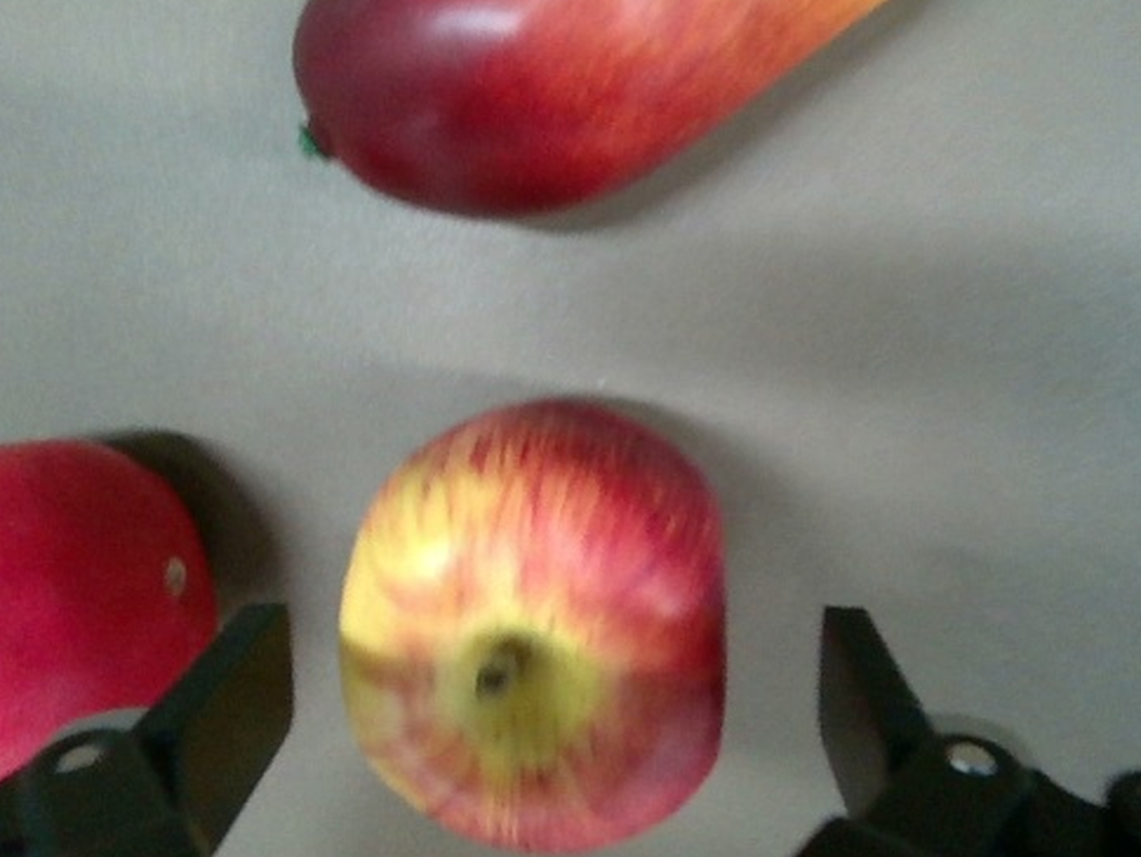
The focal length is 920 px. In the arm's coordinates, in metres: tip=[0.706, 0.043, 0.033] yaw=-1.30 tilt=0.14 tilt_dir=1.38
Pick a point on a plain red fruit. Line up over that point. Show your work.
Plain red fruit: at (10, 599)
Spot straight below the gripper: (554, 658)
Gap right in the picture ~ -0.090 m
Gap up in the picture ~ 0.017 m
Picture right, in the arm's axes = (cos(yaw), sin(yaw)) = (cos(-1.30), sin(-1.30)) = (0.267, -0.964)
Picture up, in the arm's axes = (-sin(yaw), cos(yaw)) = (0.964, 0.267)
Move = gap right * picture right + gap up * picture up = -0.090 * (0.267, -0.964) + 0.017 * (0.964, 0.267) = (-0.008, 0.091) m
Target = tip + move = (0.706, 0.043) + (-0.008, 0.091) = (0.698, 0.134) m
Length of the move = sqrt((-0.008)**2 + 0.091**2) = 0.091 m
Already lined up (within 0.02 m)? 0.091 >= 0.02, so no
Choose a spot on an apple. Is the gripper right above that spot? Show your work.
Apple: at (532, 625)
Spot straight below the gripper: (554, 658)
Gap right in the picture ~ 0.003 m
Gap up in the picture ~ 0.017 m
Picture right, in the arm's axes = (cos(yaw), sin(yaw)) = (cos(-1.30), sin(-1.30)) = (0.267, -0.964)
Picture up, in the arm's axes = (-sin(yaw), cos(yaw)) = (0.964, 0.267)
Move = gap right * picture right + gap up * picture up = 0.003 * (0.267, -0.964) + 0.017 * (0.964, 0.267) = (0.017, 0.002) m
Target = tip + move = (0.706, 0.043) + (0.017, 0.002) = (0.723, 0.045) m
Length of the move = sqrt(0.017**2 + 0.002**2) = 0.017 m
Lined up (within 0.02 m)? 0.017 < 0.02, so yes
